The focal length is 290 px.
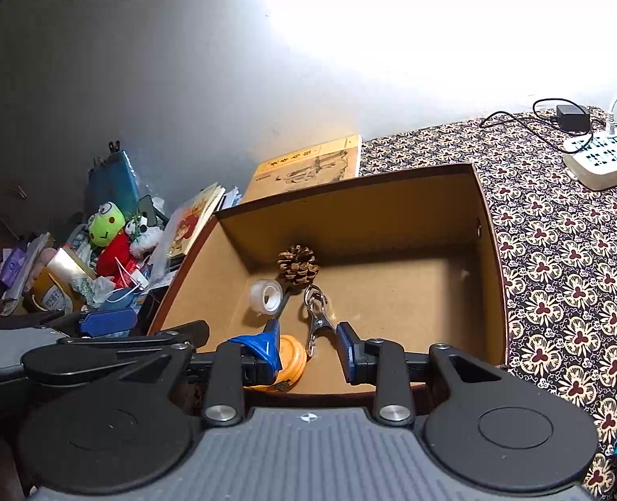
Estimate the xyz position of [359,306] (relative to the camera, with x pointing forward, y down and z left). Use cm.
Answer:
(32.1, 6.2, -5.6)

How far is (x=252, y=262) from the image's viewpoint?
0.435 meters

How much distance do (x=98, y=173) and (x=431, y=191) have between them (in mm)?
931

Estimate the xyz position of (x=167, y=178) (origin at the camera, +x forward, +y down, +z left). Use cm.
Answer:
(76.4, -20.6, 40.2)

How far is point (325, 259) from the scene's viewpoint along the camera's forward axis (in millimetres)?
389

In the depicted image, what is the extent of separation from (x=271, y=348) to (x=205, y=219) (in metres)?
0.569

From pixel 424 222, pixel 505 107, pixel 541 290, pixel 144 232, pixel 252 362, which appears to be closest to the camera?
pixel 252 362

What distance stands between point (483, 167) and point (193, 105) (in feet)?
2.000

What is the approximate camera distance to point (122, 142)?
2.272ft

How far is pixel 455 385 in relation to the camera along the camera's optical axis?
6.2 cm

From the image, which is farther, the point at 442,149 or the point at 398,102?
the point at 398,102

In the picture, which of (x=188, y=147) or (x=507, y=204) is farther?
(x=188, y=147)

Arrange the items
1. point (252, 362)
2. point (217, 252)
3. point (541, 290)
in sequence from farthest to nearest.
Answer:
1. point (217, 252)
2. point (541, 290)
3. point (252, 362)

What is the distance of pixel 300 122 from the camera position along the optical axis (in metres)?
0.589

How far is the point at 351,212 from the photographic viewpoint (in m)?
0.327

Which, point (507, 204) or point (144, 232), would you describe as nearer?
point (507, 204)

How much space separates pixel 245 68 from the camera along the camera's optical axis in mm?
516

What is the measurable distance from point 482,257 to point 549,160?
0.259 meters

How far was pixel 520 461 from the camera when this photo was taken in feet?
0.108

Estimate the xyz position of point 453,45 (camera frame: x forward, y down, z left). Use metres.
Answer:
(0.395, -0.373, -0.262)

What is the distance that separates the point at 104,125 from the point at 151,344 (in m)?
0.846

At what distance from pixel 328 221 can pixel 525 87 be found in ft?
1.622

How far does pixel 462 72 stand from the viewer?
1.395ft
